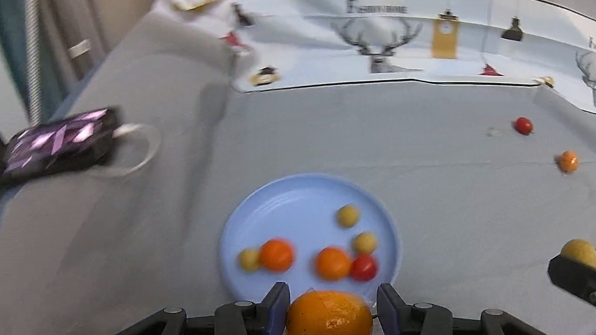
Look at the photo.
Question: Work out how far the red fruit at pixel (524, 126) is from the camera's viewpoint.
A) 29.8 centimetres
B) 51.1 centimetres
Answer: B

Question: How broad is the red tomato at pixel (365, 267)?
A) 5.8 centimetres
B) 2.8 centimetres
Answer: B

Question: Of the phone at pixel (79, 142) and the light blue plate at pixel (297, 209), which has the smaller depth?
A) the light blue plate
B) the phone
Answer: B

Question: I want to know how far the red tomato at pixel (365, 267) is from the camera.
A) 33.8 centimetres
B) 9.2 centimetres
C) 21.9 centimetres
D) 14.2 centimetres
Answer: A

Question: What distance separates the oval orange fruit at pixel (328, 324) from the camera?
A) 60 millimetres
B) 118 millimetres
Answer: B

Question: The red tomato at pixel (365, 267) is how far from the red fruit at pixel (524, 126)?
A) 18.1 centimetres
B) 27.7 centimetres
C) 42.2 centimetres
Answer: C

